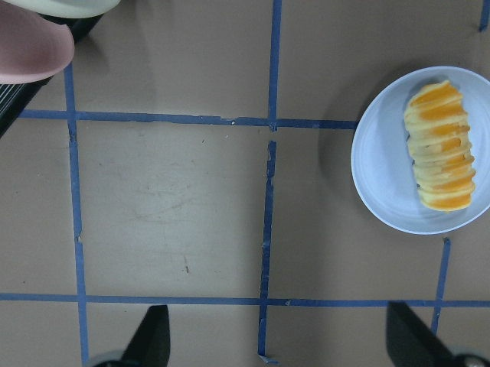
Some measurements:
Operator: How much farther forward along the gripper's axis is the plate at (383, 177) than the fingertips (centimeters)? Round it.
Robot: 29 centimeters
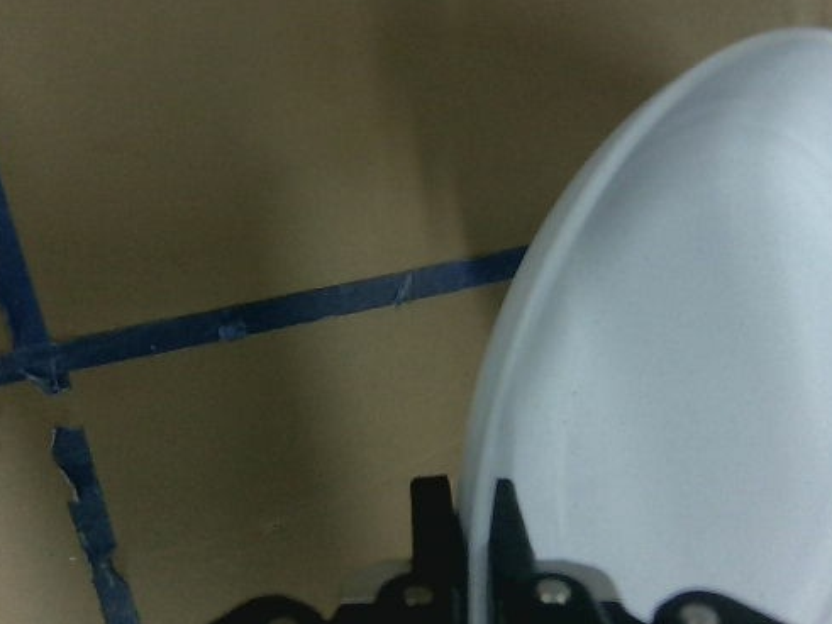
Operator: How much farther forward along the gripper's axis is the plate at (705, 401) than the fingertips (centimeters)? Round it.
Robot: 5 centimeters
